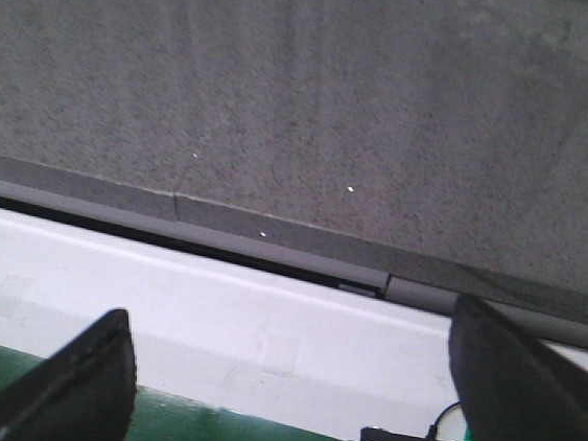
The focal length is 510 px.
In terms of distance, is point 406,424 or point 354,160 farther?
point 354,160

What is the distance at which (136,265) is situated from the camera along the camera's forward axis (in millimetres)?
551

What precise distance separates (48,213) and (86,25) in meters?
0.271

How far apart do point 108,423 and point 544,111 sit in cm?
66.3

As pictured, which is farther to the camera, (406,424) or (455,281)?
(455,281)

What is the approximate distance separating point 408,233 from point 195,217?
0.207 metres

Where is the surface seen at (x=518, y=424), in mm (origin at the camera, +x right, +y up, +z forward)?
(37, -33, 86)

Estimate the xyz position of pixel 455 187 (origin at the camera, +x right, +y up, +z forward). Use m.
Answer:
(0.167, 0.034, 0.533)

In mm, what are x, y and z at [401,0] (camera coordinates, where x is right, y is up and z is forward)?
(174, 355, 825)

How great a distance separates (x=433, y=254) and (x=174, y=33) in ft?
1.518

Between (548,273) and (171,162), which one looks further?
(171,162)

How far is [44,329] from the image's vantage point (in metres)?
0.491

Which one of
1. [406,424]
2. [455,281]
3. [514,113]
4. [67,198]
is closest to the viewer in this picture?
[406,424]

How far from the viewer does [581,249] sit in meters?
0.488

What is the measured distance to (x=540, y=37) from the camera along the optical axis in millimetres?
774

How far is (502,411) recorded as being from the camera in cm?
9.2

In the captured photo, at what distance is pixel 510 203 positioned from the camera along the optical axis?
52.3cm

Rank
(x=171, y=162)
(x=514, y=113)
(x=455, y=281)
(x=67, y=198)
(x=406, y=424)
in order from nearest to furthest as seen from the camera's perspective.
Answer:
1. (x=406, y=424)
2. (x=455, y=281)
3. (x=171, y=162)
4. (x=67, y=198)
5. (x=514, y=113)

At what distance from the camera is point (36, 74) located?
609mm

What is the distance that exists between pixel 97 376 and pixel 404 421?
0.410m

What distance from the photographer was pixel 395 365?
0.494 meters

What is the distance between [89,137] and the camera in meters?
0.543

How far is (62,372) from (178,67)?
1.988 ft
